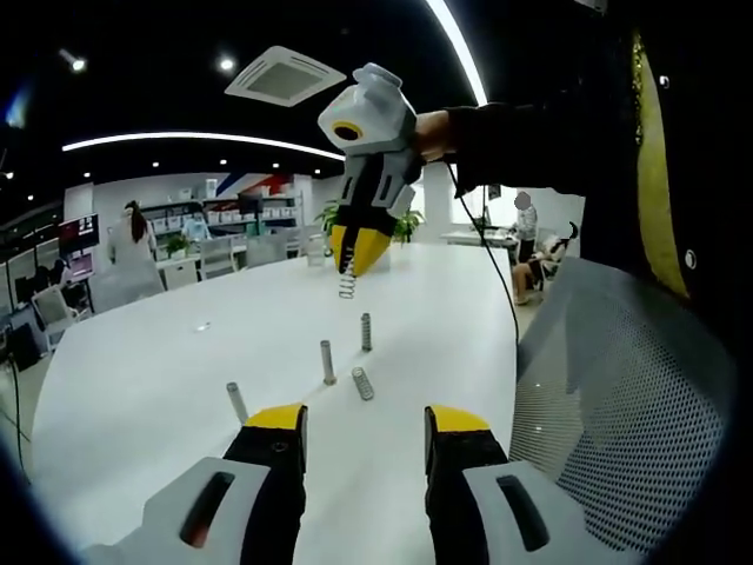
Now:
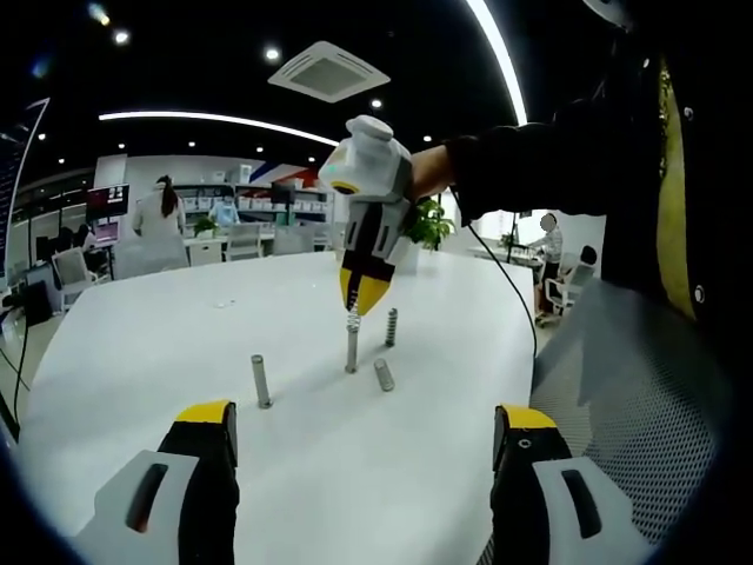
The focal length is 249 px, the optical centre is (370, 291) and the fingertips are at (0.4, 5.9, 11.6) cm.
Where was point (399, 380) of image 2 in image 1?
[378, 387]
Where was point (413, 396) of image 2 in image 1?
[394, 401]
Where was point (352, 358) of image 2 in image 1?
[329, 370]
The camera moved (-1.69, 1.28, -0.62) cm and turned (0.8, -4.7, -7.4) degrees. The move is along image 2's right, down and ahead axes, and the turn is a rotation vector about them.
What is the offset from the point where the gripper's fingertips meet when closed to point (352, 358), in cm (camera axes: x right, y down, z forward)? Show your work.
Match in image 1: (329, 370)
Lens distortion: too large to triangulate
Depth by eye: about 30.2 cm
Right of the camera: about -2.3 cm
Down from the camera: about 8.3 cm
Offset = (right, down, depth) - fingertips = (-2.3, 8.3, 30.2) - (0.4, 5.9, 11.6) = (-2.7, 2.4, 18.6) cm
Would closing now pinch that exact spot? no
